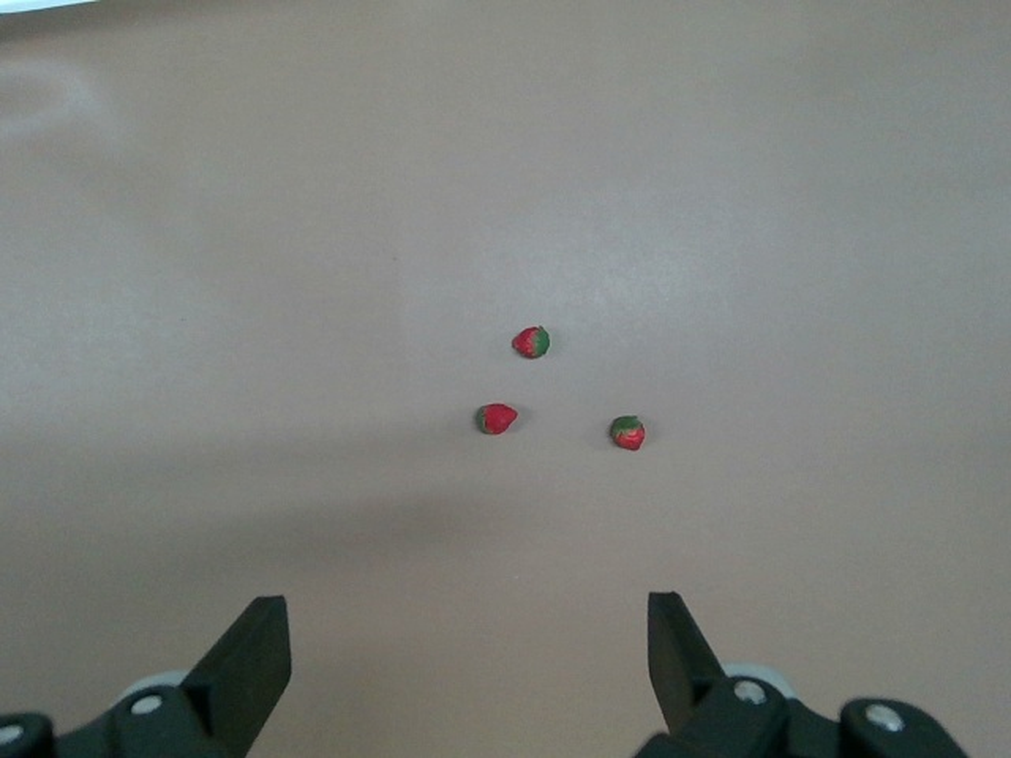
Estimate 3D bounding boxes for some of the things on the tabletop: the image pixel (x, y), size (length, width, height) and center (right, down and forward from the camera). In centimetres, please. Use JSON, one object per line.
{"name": "red strawberry", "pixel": [492, 419], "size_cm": [4.0, 2.8, 1.7], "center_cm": [-1.0, 4.0, 62.6]}
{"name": "red strawberry", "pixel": [626, 431], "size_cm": [3.3, 3.2, 2.2], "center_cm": [12.4, 5.3, 62.5]}

